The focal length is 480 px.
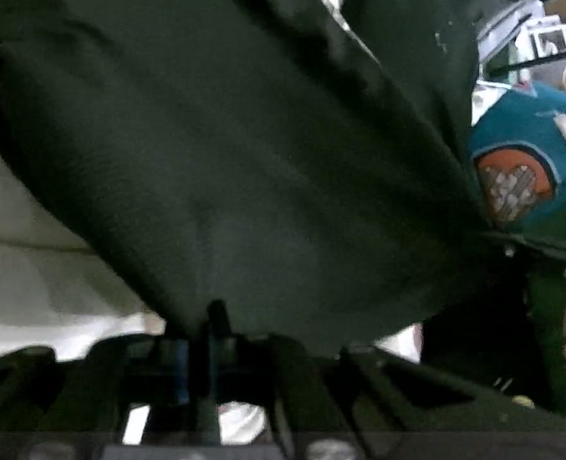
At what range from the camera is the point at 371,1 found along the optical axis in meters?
0.513

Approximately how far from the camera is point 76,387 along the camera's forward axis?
7.6cm

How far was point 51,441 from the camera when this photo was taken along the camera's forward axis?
5.8 cm

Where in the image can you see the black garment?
(196, 57)

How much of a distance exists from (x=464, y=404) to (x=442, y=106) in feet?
1.733

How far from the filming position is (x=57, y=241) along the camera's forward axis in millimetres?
254

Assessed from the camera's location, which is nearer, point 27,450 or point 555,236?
point 27,450

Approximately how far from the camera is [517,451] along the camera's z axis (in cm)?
6.1

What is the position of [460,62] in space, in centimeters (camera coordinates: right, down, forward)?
(24.8, -21.8, 58.2)

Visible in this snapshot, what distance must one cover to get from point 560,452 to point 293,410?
46 millimetres

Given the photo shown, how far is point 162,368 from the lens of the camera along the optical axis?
0.099 m

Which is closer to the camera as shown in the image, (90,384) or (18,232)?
(90,384)

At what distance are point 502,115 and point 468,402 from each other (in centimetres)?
68.5

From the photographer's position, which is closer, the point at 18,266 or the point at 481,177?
the point at 18,266

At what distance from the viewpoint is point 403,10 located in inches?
20.60

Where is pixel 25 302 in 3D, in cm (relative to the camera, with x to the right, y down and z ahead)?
(-14.3, 4.3, 23.6)

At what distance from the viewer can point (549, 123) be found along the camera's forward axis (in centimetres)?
59.7

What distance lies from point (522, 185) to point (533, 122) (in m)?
0.093
